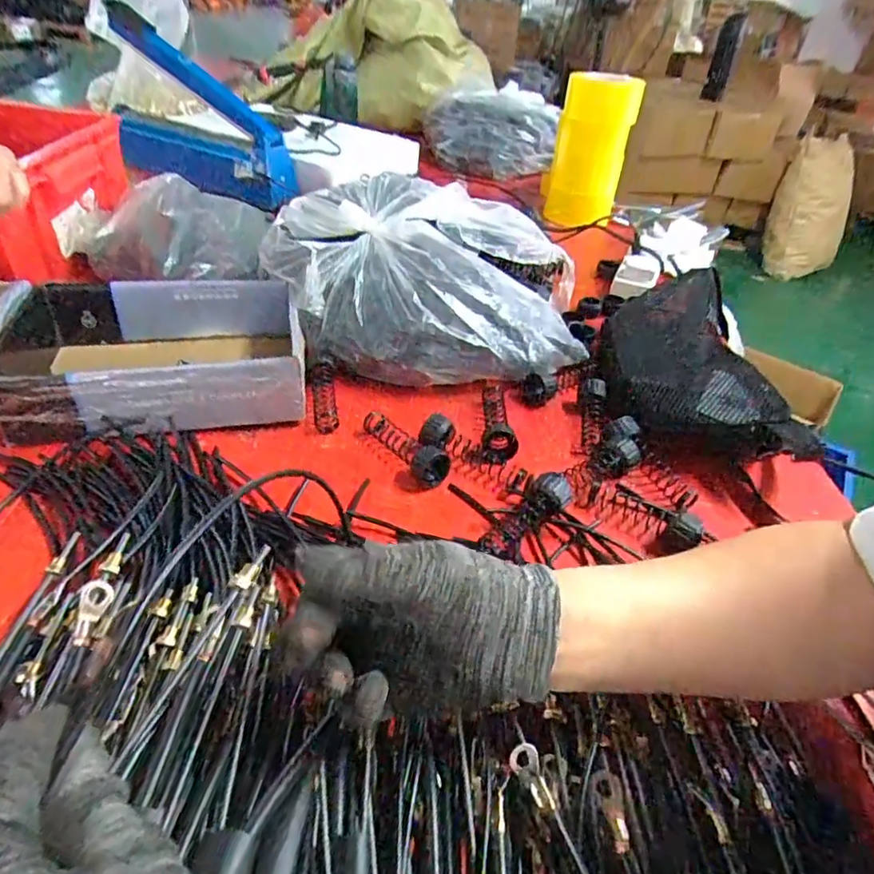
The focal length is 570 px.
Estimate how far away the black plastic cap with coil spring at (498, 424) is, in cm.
53.9
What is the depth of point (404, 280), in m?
0.600
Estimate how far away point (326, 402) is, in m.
0.533
